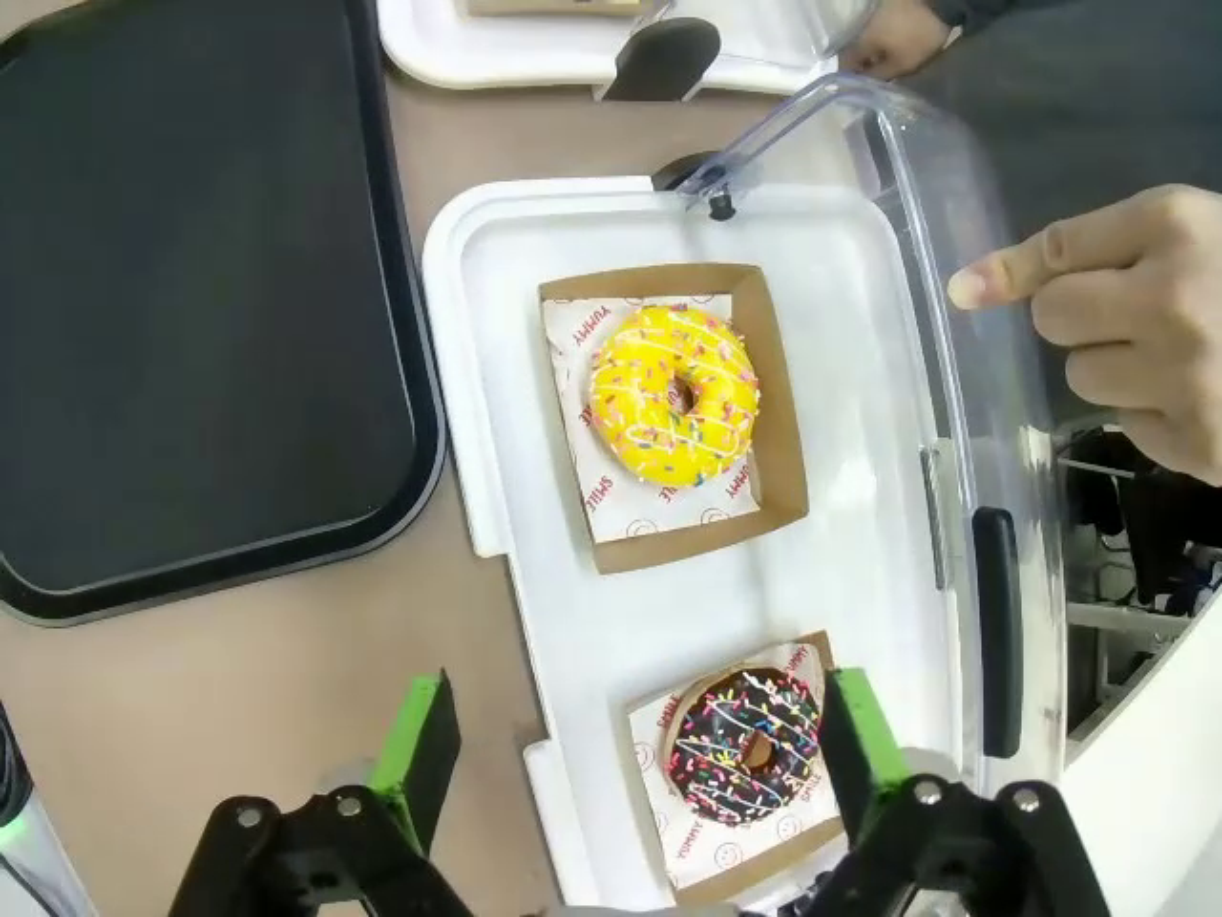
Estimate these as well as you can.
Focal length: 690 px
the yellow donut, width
Just about 8.9 cm.
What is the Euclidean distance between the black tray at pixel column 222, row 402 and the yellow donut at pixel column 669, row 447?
I'd say 22.0 cm.
